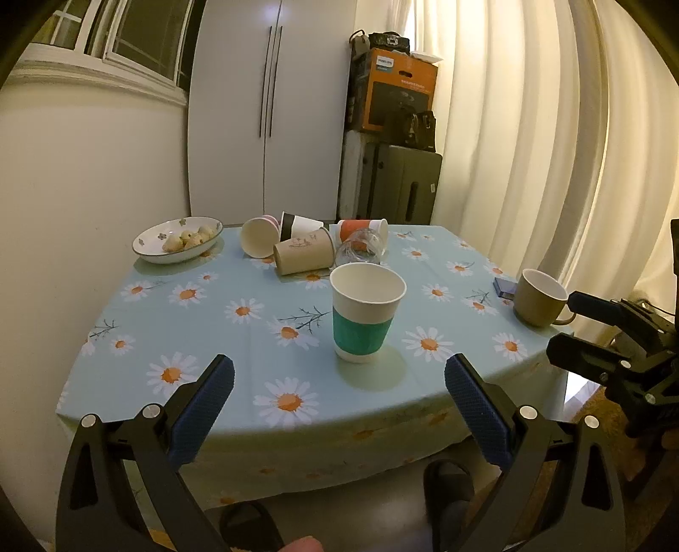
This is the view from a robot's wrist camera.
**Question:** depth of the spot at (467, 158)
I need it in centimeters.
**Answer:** 112.3 cm

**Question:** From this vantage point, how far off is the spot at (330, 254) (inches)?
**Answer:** 16.3 in

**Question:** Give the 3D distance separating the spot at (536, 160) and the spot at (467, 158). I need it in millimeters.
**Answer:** 444 mm

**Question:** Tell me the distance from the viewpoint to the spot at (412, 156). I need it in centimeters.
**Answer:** 118.2 cm

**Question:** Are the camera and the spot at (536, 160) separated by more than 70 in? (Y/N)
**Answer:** N

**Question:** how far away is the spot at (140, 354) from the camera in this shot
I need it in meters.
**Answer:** 0.235 m

